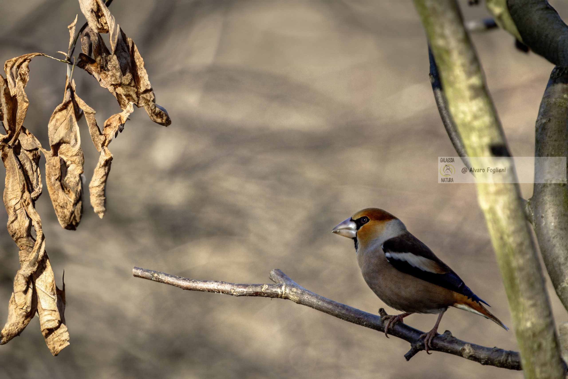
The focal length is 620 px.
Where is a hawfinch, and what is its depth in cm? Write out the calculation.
Pixel: (407, 271)
Opposite edges: (345, 220), (507, 329)
Size in pixels = √((507 − 345)² + (329 − 220)²) = 195 px
True size ≈ 17.9 cm
Distance = focal length × true size ÷ size in pixels = 620 × 17.9 ÷ 195 = 56.9 cm
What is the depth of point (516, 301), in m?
0.301
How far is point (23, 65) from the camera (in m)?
0.412
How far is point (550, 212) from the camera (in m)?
0.389
